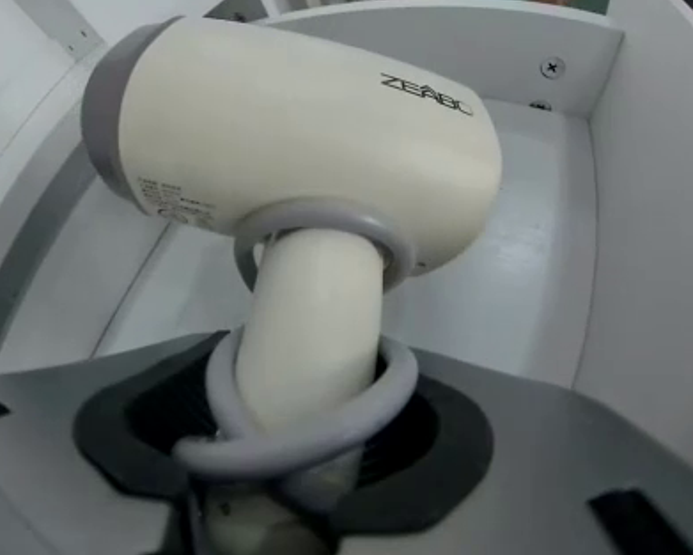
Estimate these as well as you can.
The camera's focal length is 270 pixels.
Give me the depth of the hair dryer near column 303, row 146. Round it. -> 7 cm.
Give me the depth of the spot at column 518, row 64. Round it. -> 12 cm.
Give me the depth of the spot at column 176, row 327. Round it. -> 16 cm.
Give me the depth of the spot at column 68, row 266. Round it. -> 13 cm.
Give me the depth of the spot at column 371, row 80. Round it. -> 7 cm.
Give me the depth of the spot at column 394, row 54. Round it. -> 14 cm.
